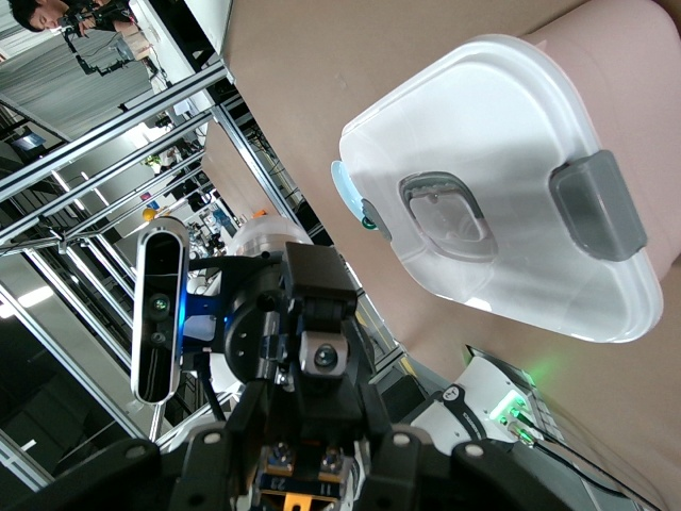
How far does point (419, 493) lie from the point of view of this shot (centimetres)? It's roughly 10.2 centimetres from the lens.
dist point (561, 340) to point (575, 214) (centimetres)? My estimate is 45.7 centimetres.
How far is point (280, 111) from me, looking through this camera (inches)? I'd say 43.3 inches.
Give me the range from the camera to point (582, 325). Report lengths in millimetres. Its depth is about 307 millimetres.
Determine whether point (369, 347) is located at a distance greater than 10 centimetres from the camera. Yes
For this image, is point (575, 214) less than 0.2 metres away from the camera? No
